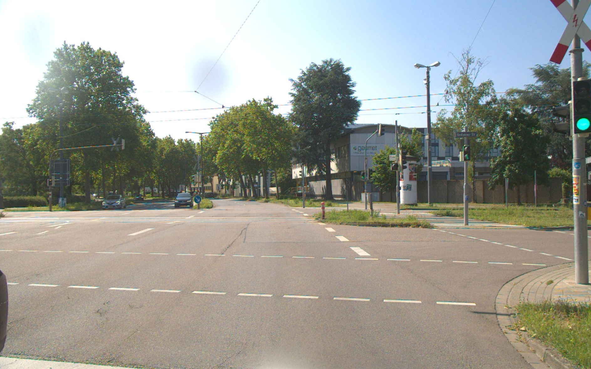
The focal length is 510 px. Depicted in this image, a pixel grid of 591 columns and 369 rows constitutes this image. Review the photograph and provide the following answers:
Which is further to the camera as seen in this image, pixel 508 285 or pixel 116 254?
pixel 116 254

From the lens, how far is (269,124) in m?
63.6

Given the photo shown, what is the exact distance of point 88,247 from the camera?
13.5 meters

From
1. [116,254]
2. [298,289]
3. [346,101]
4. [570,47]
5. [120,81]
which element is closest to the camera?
[298,289]

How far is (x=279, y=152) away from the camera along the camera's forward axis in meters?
64.1

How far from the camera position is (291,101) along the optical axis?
7089cm

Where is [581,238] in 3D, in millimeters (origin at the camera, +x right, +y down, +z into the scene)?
(8465, 1524, 14917)

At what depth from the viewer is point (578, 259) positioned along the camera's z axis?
11026 mm

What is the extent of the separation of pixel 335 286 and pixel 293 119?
60.4 metres

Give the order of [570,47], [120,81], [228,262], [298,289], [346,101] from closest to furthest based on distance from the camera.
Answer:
[298,289] < [570,47] < [228,262] < [120,81] < [346,101]

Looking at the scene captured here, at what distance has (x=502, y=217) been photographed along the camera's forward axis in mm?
23373

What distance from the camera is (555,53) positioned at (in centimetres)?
806

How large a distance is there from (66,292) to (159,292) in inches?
55.0

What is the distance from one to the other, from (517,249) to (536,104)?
219ft

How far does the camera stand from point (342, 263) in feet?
34.2

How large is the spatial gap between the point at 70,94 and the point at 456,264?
5502cm

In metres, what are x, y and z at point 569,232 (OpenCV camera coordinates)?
(8.91, 1.50, 16.39)

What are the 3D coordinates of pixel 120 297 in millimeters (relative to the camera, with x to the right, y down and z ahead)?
(-2472, 1523, 7194)

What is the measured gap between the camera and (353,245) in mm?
13579

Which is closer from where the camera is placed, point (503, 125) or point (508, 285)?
point (508, 285)

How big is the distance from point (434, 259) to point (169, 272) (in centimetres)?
553

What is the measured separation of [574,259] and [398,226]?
330 inches
